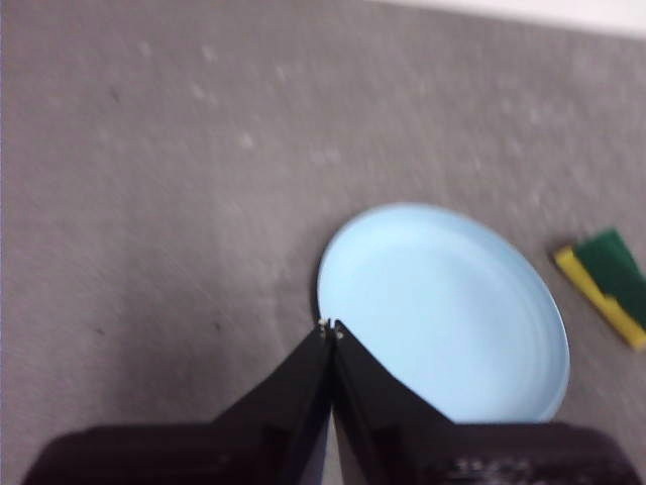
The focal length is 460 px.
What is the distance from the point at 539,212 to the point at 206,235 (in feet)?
1.115

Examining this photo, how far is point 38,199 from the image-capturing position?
1.119 feet

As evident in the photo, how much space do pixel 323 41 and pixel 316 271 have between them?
34.3 centimetres

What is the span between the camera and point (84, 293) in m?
0.308

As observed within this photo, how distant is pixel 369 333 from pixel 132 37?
39.5cm

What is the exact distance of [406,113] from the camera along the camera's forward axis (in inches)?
20.79

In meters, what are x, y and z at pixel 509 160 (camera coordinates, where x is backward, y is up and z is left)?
(-0.525, 0.095, -0.204)

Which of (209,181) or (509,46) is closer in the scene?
(209,181)

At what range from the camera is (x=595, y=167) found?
1.843ft

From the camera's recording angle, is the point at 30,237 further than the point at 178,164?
No

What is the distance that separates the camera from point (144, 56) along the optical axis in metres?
0.470

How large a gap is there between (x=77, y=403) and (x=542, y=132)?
565mm

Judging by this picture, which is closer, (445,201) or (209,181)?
(209,181)

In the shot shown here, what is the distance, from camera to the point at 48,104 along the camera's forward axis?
399 mm

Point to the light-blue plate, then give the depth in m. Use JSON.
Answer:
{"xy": [441, 314], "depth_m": 0.365}

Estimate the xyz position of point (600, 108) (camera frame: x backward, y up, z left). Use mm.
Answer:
(-653, 191, -382)

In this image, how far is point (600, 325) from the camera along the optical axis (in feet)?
1.349

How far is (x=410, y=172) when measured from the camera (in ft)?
1.535
